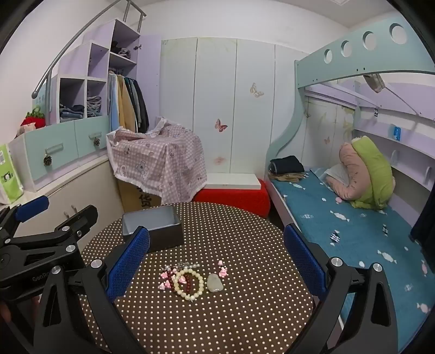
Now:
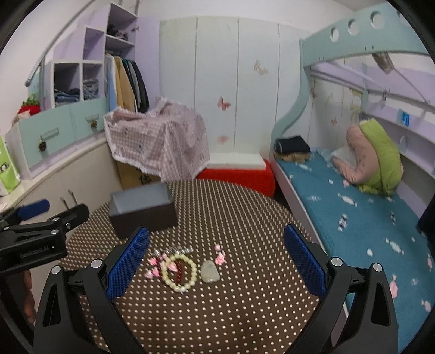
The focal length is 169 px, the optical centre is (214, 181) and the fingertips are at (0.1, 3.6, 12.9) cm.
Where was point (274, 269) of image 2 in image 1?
[269, 280]
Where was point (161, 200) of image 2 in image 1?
[168, 221]
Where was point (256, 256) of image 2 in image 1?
[254, 270]
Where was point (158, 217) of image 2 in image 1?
[166, 237]
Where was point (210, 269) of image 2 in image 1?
[215, 281]
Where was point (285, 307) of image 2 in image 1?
[281, 315]
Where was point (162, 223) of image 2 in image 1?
[170, 242]
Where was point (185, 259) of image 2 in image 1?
[193, 273]
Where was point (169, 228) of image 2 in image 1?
[177, 246]
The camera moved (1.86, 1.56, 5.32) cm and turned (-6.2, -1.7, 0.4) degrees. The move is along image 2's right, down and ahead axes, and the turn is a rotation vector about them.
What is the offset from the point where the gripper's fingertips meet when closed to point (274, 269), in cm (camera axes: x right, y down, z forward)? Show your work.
Match in image 1: (269, 280)
Lens distortion: too large to triangulate
Depth by eye ≈ 25.3 cm
Right of the camera ≈ 10.6 cm
Down from the camera ≈ 15.4 cm
From the fingertips = (right, down, depth) − fingertips = (10.6, 15.4, 25.3) − (0.1, 3.6, 12.9) = (10.5, 11.8, 12.4) cm
Between the fingers? no
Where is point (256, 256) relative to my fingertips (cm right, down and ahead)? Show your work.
Match in image 1: (254, 270)
Lens distortion: too large to triangulate
Depth by eye ≈ 28.4 cm
Right of the camera ≈ 7.9 cm
Down from the camera ≈ 13.9 cm
From the fingertips = (right, down, depth) − fingertips = (7.9, 13.9, 28.4) − (0.1, 3.6, 12.9) = (7.8, 10.3, 15.5) cm
Between the fingers? no
